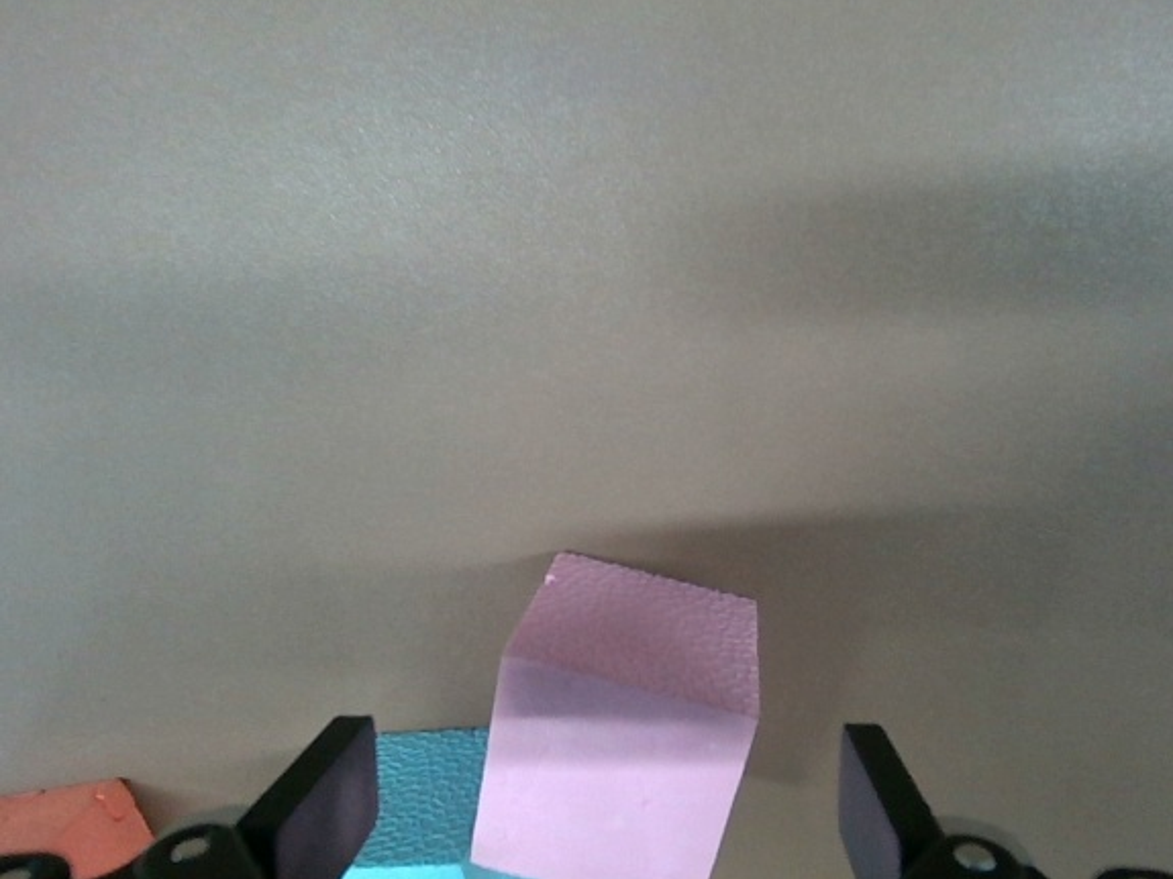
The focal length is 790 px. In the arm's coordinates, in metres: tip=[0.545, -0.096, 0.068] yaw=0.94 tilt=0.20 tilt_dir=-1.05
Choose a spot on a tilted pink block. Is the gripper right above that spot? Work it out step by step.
Tilted pink block: pixel (623, 753)
Where the gripper would land: (619, 719)
Offset right in the image: about 0.001 m
Offset up in the image: about -0.009 m
Image right, in the arm's axes = (cos(yaw), sin(yaw)) = (cos(0.94), sin(0.94)) = (0.590, 0.808)
Image up, in the arm's axes = (-sin(yaw), cos(yaw)) = (-0.808, 0.590)
Move = offset right * image right + offset up * image up = 0.001 * (0.590, 0.808) + (-0.009) * (-0.808, 0.590) = (0.008, -0.005) m
Target = tip + move = (0.545, -0.096) + (0.008, -0.005) = (0.553, -0.101) m
Distance to move = sqrt(0.008^2 + (-0.005)^2) = 0.009 m
Lined up (within 0.02 m)? 0.009 < 0.02, so yes
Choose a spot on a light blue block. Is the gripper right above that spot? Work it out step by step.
Light blue block: pixel (419, 845)
Where the gripper would land: (619, 719)
Offset right in the image: about -0.057 m
Offset up in the image: about -0.048 m
Image right, in the arm's axes = (cos(yaw), sin(yaw)) = (cos(0.94), sin(0.94)) = (0.590, 0.808)
Image up, in the arm's axes = (-sin(yaw), cos(yaw)) = (-0.808, 0.590)
Move = offset right * image right + offset up * image up = -0.057 * (0.590, 0.808) + (-0.048) * (-0.808, 0.590) = (0.005, -0.074) m
Target = tip + move = (0.545, -0.096) + (0.005, -0.074) = (0.550, -0.170) m
Distance to move = sqrt(0.005^2 + (-0.074)^2) = 0.074 m
Lined up (within 0.02 m)? 0.074 >= 0.02, so no
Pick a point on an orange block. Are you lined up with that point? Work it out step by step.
Orange block: pixel (72, 824)
Where the gripper would land: (619, 719)
Offset right in the image: about -0.188 m
Offset up in the image: about -0.074 m
Image right, in the arm's axes = (cos(yaw), sin(yaw)) = (cos(0.94), sin(0.94)) = (0.590, 0.808)
Image up, in the arm's axes = (-sin(yaw), cos(yaw)) = (-0.808, 0.590)
Move = offset right * image right + offset up * image up = -0.188 * (0.590, 0.808) + (-0.074) * (-0.808, 0.590) = (-0.051, -0.196) m
Target = tip + move = (0.545, -0.096) + (-0.051, -0.196) = (0.494, -0.292) m
Distance to move = sqrt((-0.051)^2 + (-0.196)^2) = 0.203 m
Lined up (within 0.02 m)? 0.203 >= 0.02, so no
